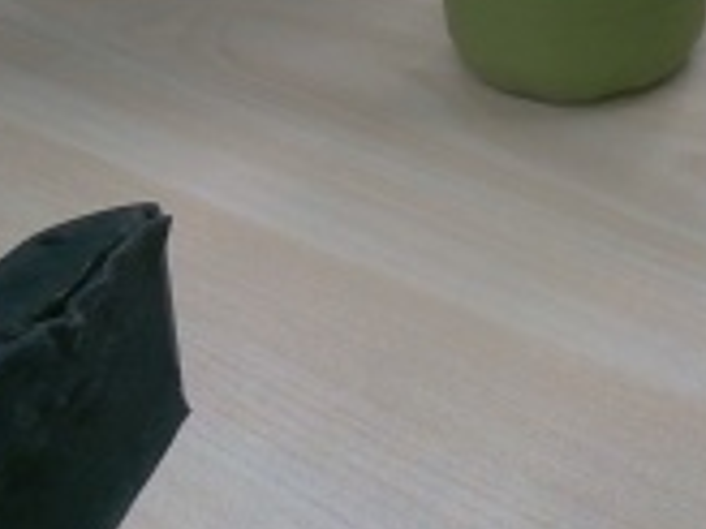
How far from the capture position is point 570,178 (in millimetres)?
209

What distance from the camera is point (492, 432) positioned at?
160 millimetres

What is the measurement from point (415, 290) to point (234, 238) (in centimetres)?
4.5

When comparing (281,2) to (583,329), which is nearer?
(583,329)

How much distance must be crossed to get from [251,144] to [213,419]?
87mm

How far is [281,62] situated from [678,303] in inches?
5.58

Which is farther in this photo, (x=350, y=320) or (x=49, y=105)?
(x=49, y=105)

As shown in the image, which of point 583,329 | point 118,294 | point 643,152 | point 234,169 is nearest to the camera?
point 118,294

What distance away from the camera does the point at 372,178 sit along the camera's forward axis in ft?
0.72

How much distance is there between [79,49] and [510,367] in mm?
186

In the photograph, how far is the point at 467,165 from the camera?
0.718 feet

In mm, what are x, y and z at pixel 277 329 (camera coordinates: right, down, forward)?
(-14, 12, 189)

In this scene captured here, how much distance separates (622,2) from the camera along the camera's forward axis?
21.1 cm

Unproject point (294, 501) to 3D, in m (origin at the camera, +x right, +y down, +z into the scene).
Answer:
(-0.009, 0.038, 0.158)

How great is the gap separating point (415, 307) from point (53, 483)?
0.12 metres

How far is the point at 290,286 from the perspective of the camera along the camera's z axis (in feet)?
0.65

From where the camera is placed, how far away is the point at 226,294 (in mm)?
199

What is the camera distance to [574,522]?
14.5cm

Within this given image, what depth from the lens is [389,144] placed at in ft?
0.76

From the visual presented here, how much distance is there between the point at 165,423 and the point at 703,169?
0.496 feet

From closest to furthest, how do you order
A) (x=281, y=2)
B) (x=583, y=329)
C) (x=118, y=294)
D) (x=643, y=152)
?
(x=118, y=294)
(x=583, y=329)
(x=643, y=152)
(x=281, y=2)

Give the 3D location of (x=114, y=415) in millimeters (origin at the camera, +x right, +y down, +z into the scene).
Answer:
(-19, 12, 82)

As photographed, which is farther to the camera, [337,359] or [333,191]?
[333,191]
